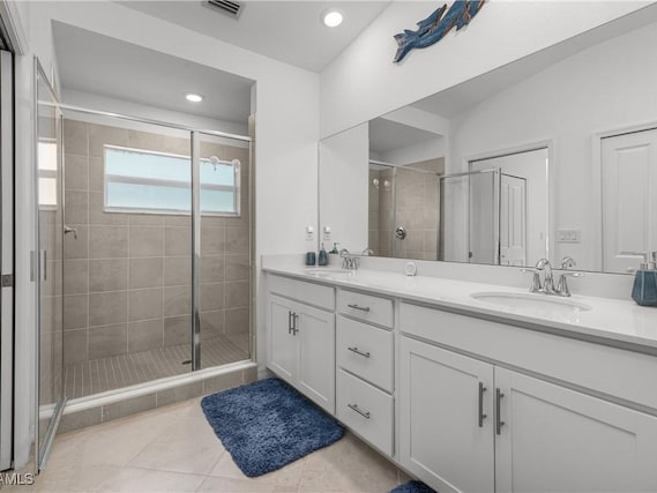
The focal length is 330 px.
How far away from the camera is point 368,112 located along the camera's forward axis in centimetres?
237

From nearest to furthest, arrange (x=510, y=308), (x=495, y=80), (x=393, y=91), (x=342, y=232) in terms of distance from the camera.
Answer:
(x=510, y=308) < (x=495, y=80) < (x=393, y=91) < (x=342, y=232)

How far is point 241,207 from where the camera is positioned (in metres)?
2.53

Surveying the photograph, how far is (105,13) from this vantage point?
1.96 meters

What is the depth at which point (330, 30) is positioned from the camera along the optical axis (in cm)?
233

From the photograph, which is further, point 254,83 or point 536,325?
point 254,83

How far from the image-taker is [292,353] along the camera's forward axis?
7.06 feet

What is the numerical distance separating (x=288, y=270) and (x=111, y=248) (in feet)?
5.05

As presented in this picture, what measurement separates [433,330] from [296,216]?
1660 millimetres

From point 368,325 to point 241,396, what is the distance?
116cm

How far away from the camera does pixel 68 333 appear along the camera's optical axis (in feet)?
8.09

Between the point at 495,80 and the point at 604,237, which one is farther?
the point at 495,80

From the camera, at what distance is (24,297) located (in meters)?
1.41

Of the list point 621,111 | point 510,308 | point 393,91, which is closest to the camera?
point 510,308

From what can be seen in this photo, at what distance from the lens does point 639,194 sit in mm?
1239

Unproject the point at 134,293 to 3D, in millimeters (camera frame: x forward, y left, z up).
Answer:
(2674, 1587, -387)

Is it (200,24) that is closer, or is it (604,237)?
(604,237)

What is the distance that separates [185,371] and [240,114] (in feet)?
7.85

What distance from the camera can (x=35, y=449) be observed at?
143 cm

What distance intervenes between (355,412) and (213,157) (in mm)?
1933

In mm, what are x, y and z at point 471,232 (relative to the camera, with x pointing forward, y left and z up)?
(1808, -778, 75)

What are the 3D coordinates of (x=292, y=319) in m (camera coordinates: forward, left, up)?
(2.14, 0.23, -0.47)

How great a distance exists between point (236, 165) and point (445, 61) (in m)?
1.56
